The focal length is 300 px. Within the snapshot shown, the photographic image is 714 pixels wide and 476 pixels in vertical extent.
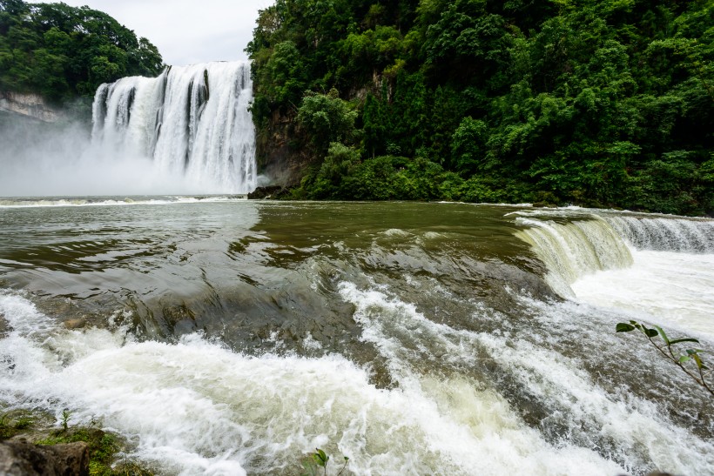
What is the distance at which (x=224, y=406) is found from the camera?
102 inches

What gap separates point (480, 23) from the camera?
18.7m

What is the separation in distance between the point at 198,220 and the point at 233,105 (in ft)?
66.7

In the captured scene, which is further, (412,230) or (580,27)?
(580,27)

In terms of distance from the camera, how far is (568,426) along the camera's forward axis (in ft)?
8.63

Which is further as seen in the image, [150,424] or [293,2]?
[293,2]

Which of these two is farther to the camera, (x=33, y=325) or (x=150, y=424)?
(x=33, y=325)

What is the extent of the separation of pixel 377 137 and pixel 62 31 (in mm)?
44512

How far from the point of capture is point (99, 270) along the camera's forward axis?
15.3 feet

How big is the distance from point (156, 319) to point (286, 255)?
96.1 inches

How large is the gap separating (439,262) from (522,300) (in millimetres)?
1455

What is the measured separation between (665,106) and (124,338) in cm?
2076

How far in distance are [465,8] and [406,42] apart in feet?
15.0

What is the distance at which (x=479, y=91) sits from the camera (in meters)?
19.8

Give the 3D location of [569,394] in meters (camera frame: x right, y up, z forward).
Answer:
(2.07, -1.53, 2.92)

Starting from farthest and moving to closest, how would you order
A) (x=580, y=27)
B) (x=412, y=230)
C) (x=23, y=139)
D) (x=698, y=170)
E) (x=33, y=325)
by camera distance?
(x=23, y=139) > (x=580, y=27) > (x=698, y=170) > (x=412, y=230) > (x=33, y=325)

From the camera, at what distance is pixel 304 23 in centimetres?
2703

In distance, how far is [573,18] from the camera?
17.0 meters

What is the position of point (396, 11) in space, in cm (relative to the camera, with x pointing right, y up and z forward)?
(338, 1932, 2558)

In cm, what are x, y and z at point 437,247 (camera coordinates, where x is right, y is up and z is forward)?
(163, -19, 607)

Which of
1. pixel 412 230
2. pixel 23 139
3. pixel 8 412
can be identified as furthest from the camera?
pixel 23 139

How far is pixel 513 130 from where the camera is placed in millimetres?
15680

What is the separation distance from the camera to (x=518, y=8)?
19922mm
